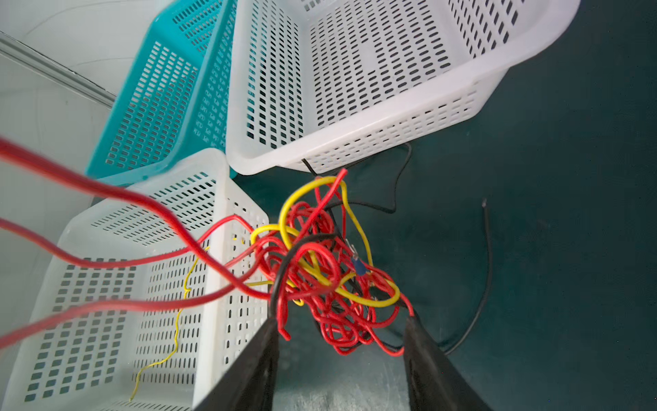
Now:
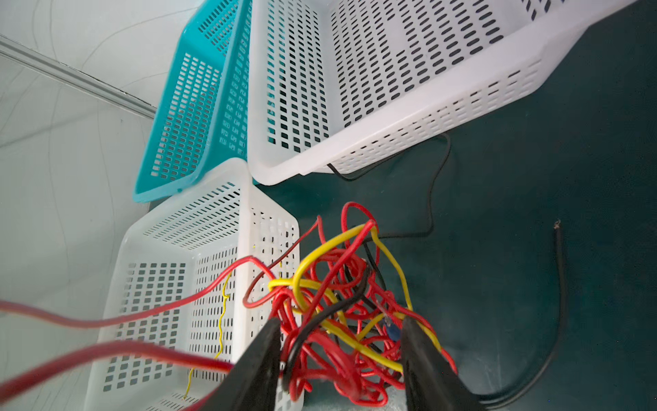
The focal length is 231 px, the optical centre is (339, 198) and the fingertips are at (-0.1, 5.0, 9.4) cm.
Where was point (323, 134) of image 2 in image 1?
[299, 135]
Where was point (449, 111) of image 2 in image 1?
[409, 124]
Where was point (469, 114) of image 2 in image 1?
[425, 129]
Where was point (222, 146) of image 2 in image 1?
[196, 137]
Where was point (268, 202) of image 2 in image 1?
[242, 195]
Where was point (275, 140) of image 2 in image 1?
[254, 135]
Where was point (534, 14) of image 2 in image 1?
[474, 56]
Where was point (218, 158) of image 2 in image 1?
[191, 148]
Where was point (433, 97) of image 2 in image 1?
[396, 109]
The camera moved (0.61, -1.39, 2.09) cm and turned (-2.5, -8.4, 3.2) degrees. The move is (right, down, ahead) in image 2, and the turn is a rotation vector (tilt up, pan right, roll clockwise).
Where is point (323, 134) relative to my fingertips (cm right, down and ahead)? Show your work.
In image 1: (299, 135)
Lens distortion: small
With the camera's turn undone = (299, 135) rotated by (2.5, 8.4, -3.2) degrees = (329, 126)
Shift in y = 126 - 134 = -8 px, too small to triangulate
Depth ≈ 27.9 cm
Right of the camera ≈ -1.9 cm
Down from the camera ≈ -7.3 cm
Offset = (right, down, depth) - fingertips = (-1.9, -7.3, 27.9) - (-0.1, 5.0, 9.4) = (-1.8, -12.3, 18.5) cm
Is that point where the fingertips would close? no
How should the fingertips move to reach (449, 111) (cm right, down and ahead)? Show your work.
In image 1: (409, 124)
Lens distortion: small
With the camera's turn undone = (409, 124) rotated by (2.5, 8.4, -3.2) degrees = (444, 103)
Shift in y = 103 - 111 = -8 px, too small to triangulate
Depth ≈ 16.3 cm
Right of the camera ≈ 7.7 cm
Down from the camera ≈ -5.8 cm
Offset = (right, down, depth) - fingertips = (7.7, -5.8, 16.3) - (-0.1, 5.0, 9.4) = (7.8, -10.8, 6.9) cm
Is that point where the fingertips would close? no
